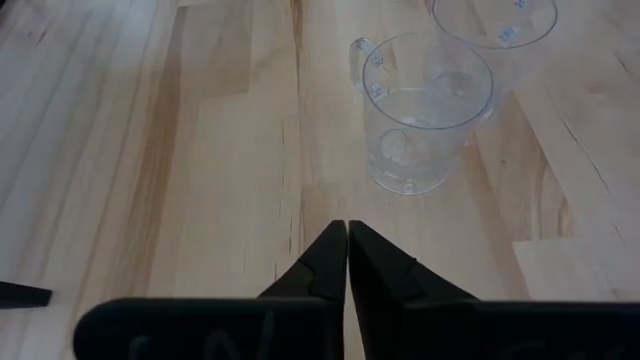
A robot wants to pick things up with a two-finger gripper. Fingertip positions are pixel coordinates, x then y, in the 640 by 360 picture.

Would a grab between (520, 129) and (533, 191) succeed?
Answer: No

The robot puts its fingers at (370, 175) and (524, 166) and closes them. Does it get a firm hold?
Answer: No

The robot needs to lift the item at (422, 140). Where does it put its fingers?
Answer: [[350, 99], [464, 164]]

